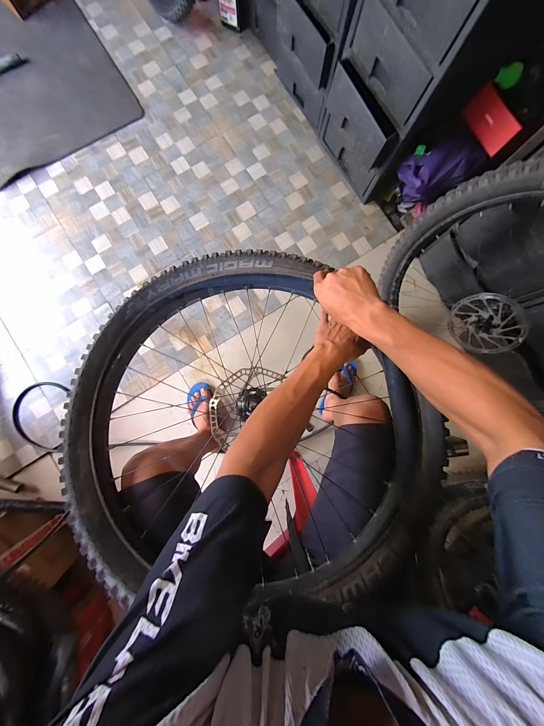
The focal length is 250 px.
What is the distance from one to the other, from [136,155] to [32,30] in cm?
69.4

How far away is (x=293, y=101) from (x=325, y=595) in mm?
1656

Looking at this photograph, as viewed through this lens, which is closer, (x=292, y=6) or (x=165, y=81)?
(x=292, y=6)

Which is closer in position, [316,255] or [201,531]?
[201,531]

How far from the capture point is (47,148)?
1.035 m

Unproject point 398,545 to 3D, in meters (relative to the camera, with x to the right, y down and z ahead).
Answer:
(0.192, 0.278, 0.374)

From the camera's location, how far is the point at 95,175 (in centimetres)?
102.4

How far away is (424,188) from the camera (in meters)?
0.821

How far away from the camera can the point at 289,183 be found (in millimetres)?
1054

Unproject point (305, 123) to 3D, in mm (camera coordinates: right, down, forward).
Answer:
(146, -1053, 1081)

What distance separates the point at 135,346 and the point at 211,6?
163.2 cm

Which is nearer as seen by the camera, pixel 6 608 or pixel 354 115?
pixel 6 608

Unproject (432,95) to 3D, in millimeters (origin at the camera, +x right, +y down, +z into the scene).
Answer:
(435, -726, 668)

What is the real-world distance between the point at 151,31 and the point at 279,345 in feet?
4.945

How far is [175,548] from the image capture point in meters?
0.218

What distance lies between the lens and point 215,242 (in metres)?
1.027

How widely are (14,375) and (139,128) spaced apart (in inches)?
44.96

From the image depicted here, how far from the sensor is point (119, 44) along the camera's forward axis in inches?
42.02

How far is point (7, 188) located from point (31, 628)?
5.014ft

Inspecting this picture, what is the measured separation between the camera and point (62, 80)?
104.1 cm

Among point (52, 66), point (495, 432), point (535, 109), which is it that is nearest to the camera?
point (495, 432)

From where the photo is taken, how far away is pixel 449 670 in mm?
185

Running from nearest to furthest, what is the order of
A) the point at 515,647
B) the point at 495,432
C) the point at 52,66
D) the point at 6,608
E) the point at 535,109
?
the point at 515,647
the point at 495,432
the point at 6,608
the point at 535,109
the point at 52,66
